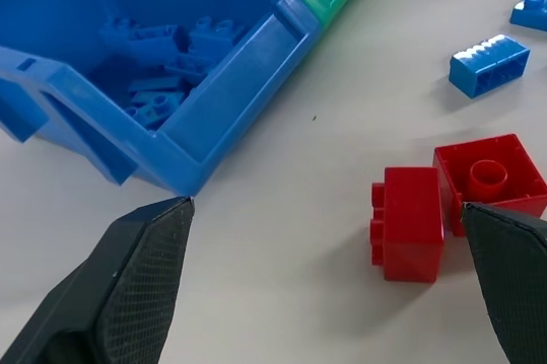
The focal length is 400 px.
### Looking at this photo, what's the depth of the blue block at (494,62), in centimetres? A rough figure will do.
Close to 20cm.

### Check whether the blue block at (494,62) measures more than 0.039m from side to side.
no

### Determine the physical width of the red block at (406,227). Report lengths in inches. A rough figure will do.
I'd estimate 1in.

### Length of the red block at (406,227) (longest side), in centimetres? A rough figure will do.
4cm.

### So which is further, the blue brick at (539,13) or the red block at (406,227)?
The blue brick is more distant.

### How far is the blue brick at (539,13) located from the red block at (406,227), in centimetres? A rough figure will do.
Estimated: 17cm.

